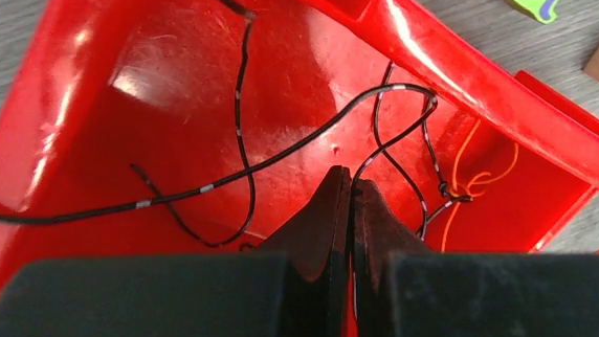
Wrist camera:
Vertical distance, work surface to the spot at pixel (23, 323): 11.9 cm
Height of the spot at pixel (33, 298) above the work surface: 11.8 cm
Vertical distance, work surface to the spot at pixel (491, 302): 12.6 cm
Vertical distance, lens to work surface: 14.7 cm
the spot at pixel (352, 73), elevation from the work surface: 0.0 cm
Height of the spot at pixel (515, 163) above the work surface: 1.5 cm
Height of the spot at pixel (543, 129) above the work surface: 7.8 cm
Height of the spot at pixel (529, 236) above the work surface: 4.1 cm
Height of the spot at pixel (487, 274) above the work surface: 12.5 cm
